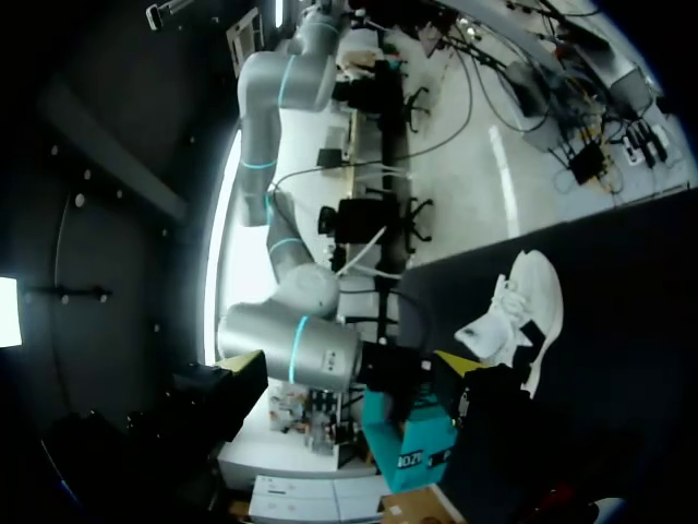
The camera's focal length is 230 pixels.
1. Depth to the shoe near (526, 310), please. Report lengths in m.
0.27 m
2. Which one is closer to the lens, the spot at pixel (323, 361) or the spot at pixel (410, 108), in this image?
the spot at pixel (323, 361)
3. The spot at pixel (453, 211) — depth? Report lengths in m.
1.81 m
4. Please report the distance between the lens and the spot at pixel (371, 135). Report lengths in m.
3.63 m
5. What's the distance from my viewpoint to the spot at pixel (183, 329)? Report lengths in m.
2.65 m
